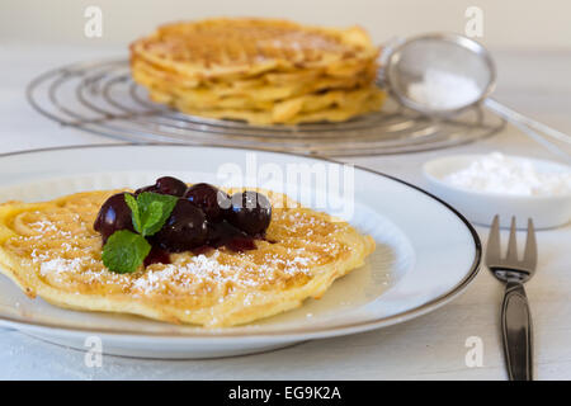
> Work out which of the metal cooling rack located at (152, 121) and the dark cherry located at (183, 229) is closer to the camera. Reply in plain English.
Looking at the metal cooling rack located at (152, 121) and the dark cherry located at (183, 229), the camera sits closer to the dark cherry.
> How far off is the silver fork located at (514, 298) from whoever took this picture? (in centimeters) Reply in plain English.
The estimated depth of the silver fork located at (514, 298) from the camera is 53.7 cm.
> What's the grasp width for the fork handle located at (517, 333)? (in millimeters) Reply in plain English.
The span of the fork handle located at (517, 333) from edge to edge is 12 mm.
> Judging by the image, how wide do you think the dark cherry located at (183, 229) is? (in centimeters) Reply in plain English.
The dark cherry located at (183, 229) is roughly 2.3 cm across.
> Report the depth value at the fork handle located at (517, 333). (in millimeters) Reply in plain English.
The distance between the lens and the fork handle located at (517, 333) is 506 mm.
